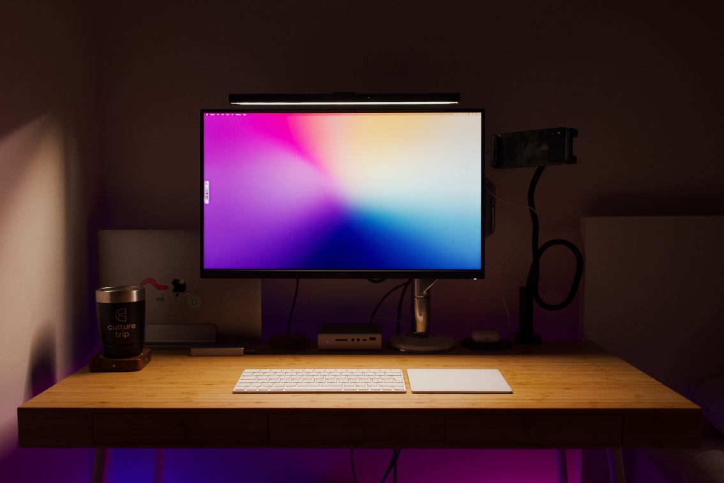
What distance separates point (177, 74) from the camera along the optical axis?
1517 mm

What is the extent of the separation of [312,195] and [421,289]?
0.40 meters

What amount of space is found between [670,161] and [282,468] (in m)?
1.57

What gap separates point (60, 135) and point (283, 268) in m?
0.70

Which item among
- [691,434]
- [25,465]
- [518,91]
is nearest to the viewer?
[691,434]

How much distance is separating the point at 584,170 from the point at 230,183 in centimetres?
107

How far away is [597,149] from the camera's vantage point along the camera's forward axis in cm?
151

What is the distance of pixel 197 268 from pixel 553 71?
48.1 inches

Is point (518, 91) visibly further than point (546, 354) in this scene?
Yes

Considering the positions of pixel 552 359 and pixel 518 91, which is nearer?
pixel 552 359

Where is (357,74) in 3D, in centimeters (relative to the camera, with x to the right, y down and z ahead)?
(-1, -52, 152)

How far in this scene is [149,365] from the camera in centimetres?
117

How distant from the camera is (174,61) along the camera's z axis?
152 centimetres

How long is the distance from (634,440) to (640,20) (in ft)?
4.07

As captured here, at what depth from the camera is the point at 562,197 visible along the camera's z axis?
1.52 m

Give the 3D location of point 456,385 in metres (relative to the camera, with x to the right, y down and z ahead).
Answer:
(0.20, 0.30, 1.01)

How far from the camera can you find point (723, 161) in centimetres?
151

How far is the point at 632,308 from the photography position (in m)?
1.45

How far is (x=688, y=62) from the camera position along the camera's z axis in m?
1.49

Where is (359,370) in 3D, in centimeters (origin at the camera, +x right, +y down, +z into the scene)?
(-1, 29, 110)

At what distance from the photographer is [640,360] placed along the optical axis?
1460 millimetres

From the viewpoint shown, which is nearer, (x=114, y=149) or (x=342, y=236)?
(x=342, y=236)

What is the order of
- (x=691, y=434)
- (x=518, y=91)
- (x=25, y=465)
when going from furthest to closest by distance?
1. (x=518, y=91)
2. (x=25, y=465)
3. (x=691, y=434)
